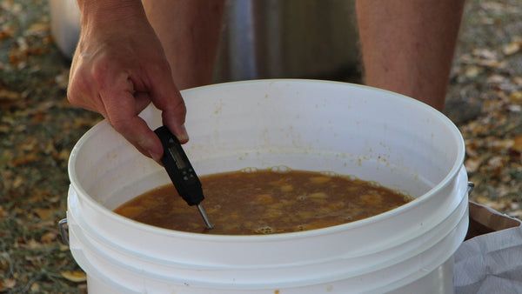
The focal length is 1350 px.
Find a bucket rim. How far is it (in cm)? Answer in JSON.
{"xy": [280, 235], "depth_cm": 95.6}
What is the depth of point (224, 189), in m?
1.22
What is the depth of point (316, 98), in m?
1.25
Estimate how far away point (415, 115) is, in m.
1.18
